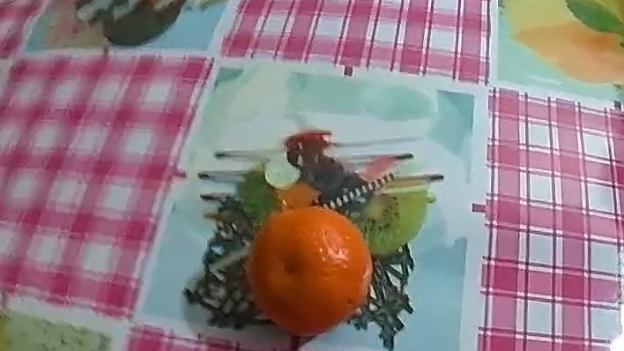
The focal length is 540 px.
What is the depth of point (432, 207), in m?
0.201
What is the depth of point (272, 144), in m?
0.209
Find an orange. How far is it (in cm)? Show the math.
Position in the image: (308, 260)
Edges: (287, 208), (330, 328)
Span in the image = √((330 - 287)² + (328 - 208)²) = 127 px
Physical span ≈ 3.9 cm
Depth = focal length × physical span / span in the image = 540 × 3.9 / 127 = 16.6 cm
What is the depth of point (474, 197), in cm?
20.3
